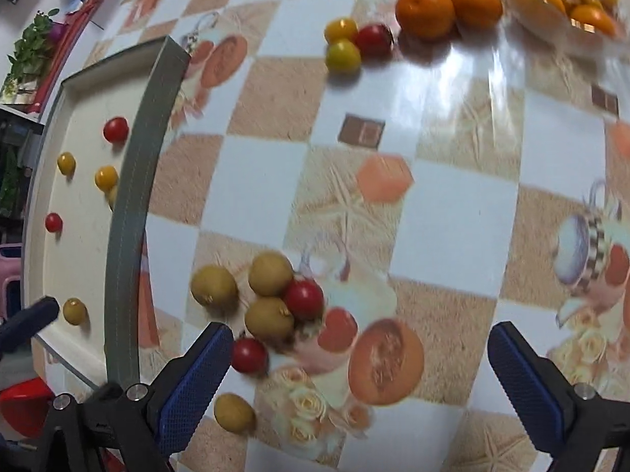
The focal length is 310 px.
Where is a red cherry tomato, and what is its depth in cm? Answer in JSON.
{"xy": [303, 295], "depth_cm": 15.8}
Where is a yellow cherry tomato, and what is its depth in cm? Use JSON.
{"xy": [340, 30], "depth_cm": 16.8}
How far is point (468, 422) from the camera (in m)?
0.152
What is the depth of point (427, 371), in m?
0.159
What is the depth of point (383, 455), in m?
0.157
